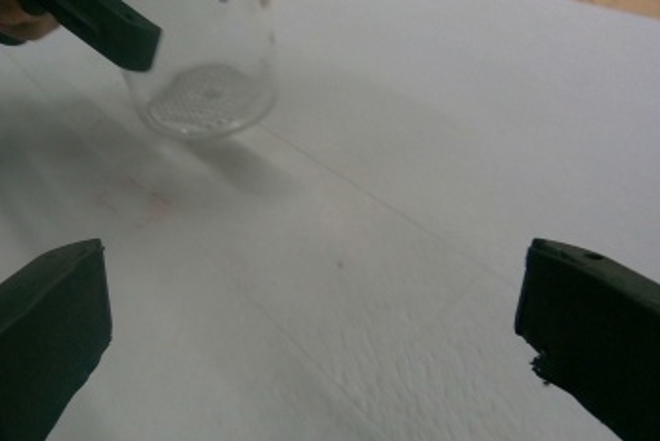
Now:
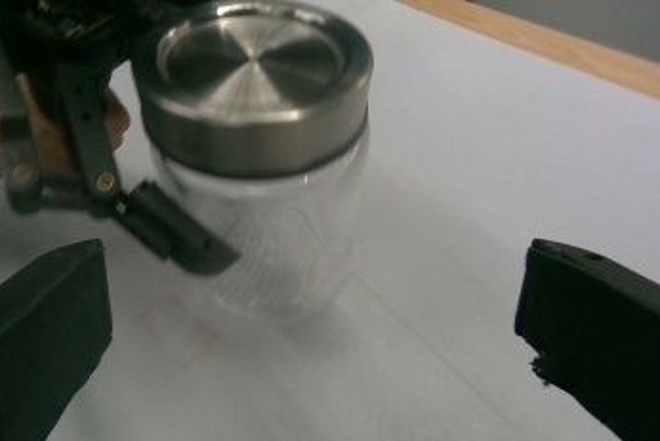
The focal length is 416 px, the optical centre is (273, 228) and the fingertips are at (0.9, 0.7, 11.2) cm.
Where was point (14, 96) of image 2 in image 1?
out of view
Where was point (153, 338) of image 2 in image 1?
[111, 211]
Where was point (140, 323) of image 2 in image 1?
[99, 201]
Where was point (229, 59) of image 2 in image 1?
out of view
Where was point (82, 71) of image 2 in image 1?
out of view
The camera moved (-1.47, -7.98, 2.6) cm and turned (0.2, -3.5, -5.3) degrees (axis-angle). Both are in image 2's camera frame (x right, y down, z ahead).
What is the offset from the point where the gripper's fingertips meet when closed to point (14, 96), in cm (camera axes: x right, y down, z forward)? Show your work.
Match in image 1: out of view, so can't triangulate
Depth by eye ~ 12.0 cm
Right of the camera ~ -7.6 cm
Down from the camera ~ -3.9 cm
Offset = (right, down, depth) - fingertips = (-7.6, -3.9, 12.0) - (0.9, 0.7, 11.2) = (-8.5, -4.6, 0.8) cm
Would the fingertips close on that exact spot? no
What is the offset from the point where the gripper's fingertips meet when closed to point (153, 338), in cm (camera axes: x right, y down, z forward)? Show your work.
Match in image 1: (111, 211)
Lens distortion: small
With the camera's turn undone = (111, 211) rotated by (-0.2, 3.5, 5.3) degrees = (142, 199)
Shift in y = 199 - 338 = -139 px
Pixels from centre = 199 - 228 = -29 px
Depth = (focal length * move down - pixels from centre * move ahead) / shift = (416 * (-7.98) - (-29) * 2.6) / (-139) = (-3319.68 - (-75.4)) / (-139) = -3244.28 / (-139) = 23.3 cm
Right of the camera = (x - centre x) * depth / focal length = (153 - 273) * 23.3 / 416 = -6.7 cm
Down from the camera = (y - centre y) * depth / focal length = (338 - 228) * 23.3 / 416 = 6.2 cm
Offset = (right, down, depth) - fingertips = (-6.7, 6.2, 23.3) - (0.9, 0.7, 11.2) = (-7.6, 5.5, 12.1) cm
Would the fingertips close on that exact spot? no
